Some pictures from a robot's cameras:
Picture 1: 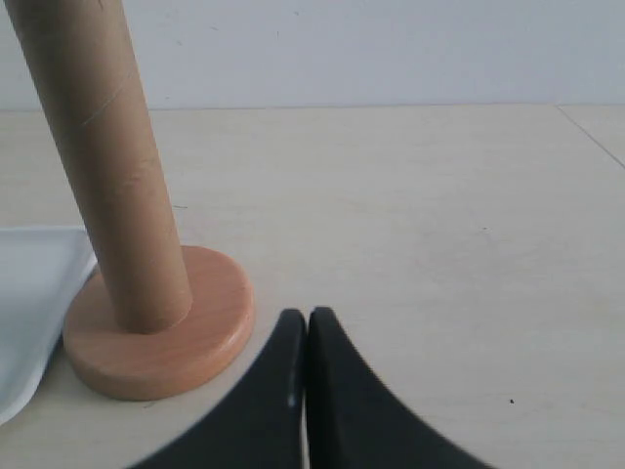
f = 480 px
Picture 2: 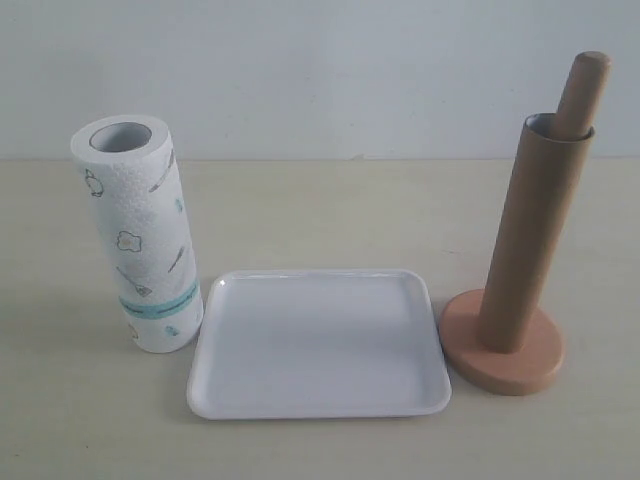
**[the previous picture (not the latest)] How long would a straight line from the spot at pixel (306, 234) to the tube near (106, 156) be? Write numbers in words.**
twenty-one centimetres

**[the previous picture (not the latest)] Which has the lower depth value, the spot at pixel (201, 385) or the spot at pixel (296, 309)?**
the spot at pixel (201, 385)

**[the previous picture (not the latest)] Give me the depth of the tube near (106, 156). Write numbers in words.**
twenty-four centimetres

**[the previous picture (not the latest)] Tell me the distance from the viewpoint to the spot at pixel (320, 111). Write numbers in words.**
sixty-four centimetres

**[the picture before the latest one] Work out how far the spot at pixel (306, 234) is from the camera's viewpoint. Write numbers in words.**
forty-two centimetres

